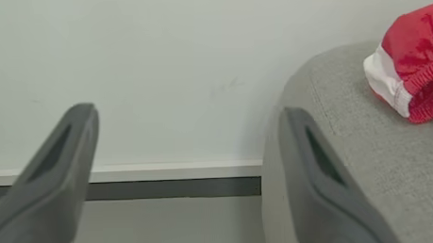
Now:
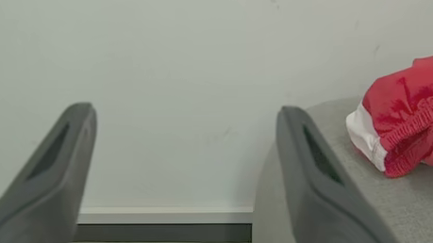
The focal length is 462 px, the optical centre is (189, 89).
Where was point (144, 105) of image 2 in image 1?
[144, 59]
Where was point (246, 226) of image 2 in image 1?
[255, 179]
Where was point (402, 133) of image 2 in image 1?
[428, 74]
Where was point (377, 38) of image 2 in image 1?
out of view
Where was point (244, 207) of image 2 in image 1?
[253, 160]
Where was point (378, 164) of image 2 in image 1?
[402, 109]
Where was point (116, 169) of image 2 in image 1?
[118, 126]
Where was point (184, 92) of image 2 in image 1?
[185, 44]
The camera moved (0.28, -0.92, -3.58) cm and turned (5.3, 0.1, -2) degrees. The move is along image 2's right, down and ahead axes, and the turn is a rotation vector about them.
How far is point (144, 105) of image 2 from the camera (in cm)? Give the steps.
Same point in image 1: (144, 59)
Lens distortion: small
With the camera's turn undone = (144, 59) rotated by (-5.3, -0.1, 2) degrees = (144, 100)
Parallax in y = 100 - 105 = -5 px, too small to triangulate
Depth by eye ~ 70.3 cm
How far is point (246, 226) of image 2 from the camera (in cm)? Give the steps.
Same point in image 1: (255, 179)
Lens distortion: small
With the camera's turn undone = (255, 179) rotated by (-5.3, -0.1, 2) degrees = (252, 227)
Parallax in x = 252 - 246 = 6 px, too small to triangulate
Depth by eye ~ 78.0 cm
